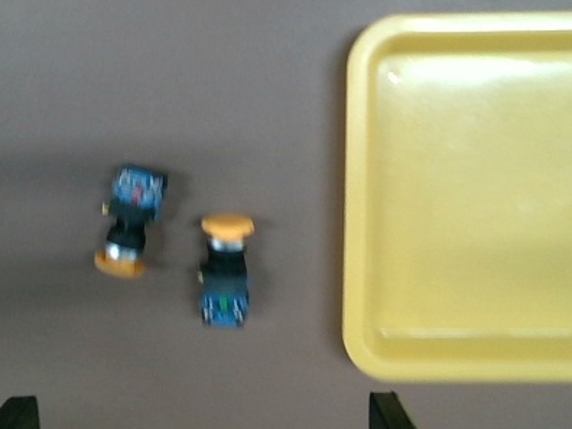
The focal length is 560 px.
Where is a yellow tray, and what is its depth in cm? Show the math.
Location: (527, 182)
Opposite edges: (521, 13), (521, 382)
Span in pixels = 382 - 13 = 369 px
Physical span ≈ 26.7 cm
Distance from the camera = focal length · physical span / span in pixels = 560 · 26.7 / 369 = 40.5 cm
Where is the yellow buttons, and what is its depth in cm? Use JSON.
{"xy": [127, 224], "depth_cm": 41.1}
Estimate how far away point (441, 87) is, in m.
0.407
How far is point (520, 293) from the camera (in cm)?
43.4
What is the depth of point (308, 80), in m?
0.413
